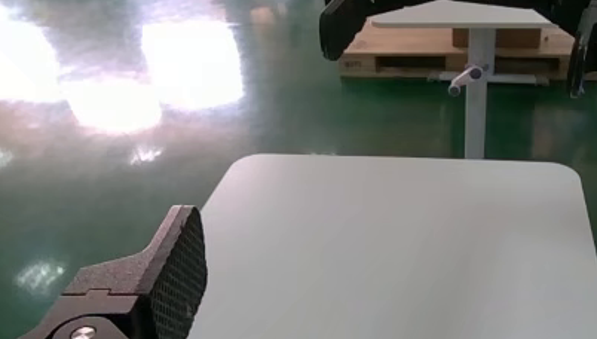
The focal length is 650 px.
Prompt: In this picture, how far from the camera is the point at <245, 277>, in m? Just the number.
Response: 0.795

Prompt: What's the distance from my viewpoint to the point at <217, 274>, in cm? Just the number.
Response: 80.1

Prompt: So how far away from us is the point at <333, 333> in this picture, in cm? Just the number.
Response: 71.3

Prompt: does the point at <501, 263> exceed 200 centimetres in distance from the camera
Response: no

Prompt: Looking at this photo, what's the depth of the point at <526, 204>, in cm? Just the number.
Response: 88.4

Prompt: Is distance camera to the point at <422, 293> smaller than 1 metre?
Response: yes

